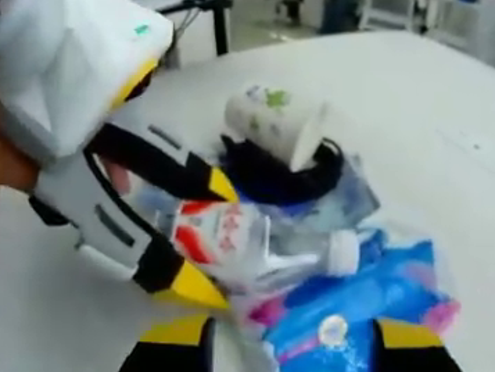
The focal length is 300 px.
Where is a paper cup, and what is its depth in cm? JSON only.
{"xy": [280, 120], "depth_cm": 24.1}
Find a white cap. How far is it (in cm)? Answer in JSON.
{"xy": [343, 263], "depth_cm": 16.7}
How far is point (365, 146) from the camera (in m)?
0.33
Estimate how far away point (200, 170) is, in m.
0.19
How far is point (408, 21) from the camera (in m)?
2.13
